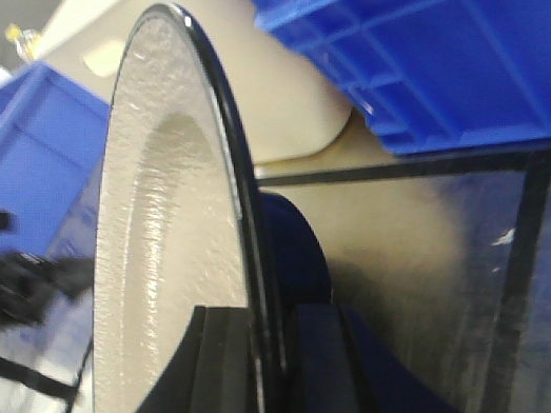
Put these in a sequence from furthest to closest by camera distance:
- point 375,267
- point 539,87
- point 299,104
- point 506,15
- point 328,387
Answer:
point 299,104
point 375,267
point 539,87
point 506,15
point 328,387

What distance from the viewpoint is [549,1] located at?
0.271 m

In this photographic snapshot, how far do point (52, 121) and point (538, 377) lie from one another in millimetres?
776

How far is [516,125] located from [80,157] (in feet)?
2.308

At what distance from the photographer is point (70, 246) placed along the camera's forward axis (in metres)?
0.773

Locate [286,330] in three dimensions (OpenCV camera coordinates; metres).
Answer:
(0.002, 0.023, 0.099)

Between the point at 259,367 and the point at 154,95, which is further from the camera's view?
the point at 154,95

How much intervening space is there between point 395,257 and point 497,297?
0.274 feet

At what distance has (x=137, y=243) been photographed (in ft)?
0.799

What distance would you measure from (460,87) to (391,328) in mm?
170

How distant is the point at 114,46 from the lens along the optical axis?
440 millimetres

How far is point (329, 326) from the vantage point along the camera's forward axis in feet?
0.336

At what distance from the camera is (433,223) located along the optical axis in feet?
1.256

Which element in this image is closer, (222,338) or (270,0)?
(222,338)

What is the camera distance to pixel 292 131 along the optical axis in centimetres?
51.2

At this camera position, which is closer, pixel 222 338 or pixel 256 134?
pixel 222 338

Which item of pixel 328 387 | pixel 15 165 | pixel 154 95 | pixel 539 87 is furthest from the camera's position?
pixel 15 165

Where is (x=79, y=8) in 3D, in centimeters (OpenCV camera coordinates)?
(-20.3, -20.5, 54.0)

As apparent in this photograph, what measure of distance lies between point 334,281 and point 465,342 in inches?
4.74

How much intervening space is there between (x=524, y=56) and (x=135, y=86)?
227mm

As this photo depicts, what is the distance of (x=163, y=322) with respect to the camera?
228 millimetres

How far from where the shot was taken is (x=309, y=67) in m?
0.463

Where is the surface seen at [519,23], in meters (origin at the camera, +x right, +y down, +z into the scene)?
(0.134, -0.100, 0.290)
